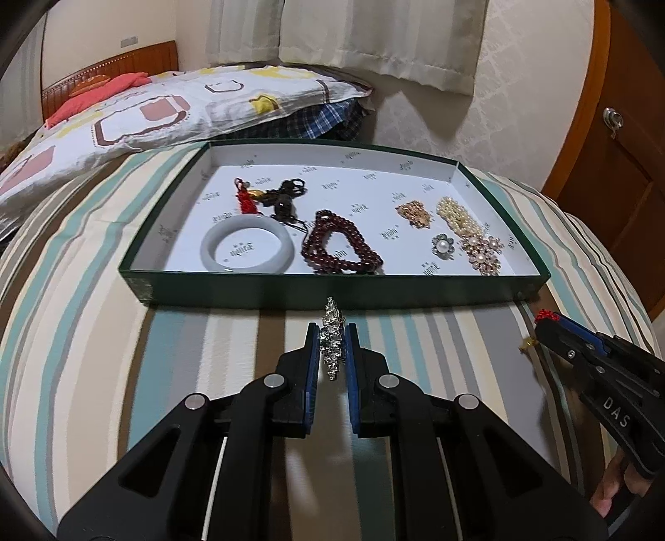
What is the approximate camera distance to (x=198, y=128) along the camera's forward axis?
1.560 feet

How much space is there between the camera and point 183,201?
0.686 feet

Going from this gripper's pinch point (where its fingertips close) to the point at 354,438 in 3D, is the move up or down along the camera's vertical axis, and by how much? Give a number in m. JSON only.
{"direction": "down", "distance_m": 0.052}

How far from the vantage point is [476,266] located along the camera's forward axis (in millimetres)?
206

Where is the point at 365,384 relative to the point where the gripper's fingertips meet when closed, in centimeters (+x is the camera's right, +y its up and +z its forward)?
(1.1, -0.4, -5.0)

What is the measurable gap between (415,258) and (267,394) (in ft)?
0.553

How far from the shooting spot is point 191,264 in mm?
172

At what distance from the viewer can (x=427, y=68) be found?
0.574m

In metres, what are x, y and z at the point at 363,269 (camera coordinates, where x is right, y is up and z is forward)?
(0.021, 0.000, 0.174)

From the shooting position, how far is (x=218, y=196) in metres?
0.235

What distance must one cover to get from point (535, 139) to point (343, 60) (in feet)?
2.298

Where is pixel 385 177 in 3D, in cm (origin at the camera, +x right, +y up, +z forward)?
(6.5, 11.2, 29.9)

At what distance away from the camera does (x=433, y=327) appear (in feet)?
0.534

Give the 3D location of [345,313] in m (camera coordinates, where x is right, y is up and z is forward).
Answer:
(0.008, -0.028, 0.162)

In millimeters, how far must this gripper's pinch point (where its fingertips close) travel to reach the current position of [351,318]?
32

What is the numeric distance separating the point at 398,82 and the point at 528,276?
2.921ft

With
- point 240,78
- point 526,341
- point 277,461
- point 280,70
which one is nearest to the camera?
point 277,461

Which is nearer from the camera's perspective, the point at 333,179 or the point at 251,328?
the point at 251,328

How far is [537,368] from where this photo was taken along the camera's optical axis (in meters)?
0.143

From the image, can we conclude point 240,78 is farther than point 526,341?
Yes

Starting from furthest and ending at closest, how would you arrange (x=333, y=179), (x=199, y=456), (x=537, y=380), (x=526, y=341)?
1. (x=333, y=179)
2. (x=526, y=341)
3. (x=537, y=380)
4. (x=199, y=456)

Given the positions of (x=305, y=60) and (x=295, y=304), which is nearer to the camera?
(x=295, y=304)

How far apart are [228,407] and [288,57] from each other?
1.264 m

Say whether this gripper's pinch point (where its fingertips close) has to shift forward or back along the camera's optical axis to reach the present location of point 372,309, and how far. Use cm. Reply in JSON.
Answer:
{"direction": "forward", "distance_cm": 3.5}

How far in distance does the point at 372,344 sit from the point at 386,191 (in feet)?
0.617

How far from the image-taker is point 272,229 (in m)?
0.202

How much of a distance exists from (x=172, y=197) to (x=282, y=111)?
580 mm
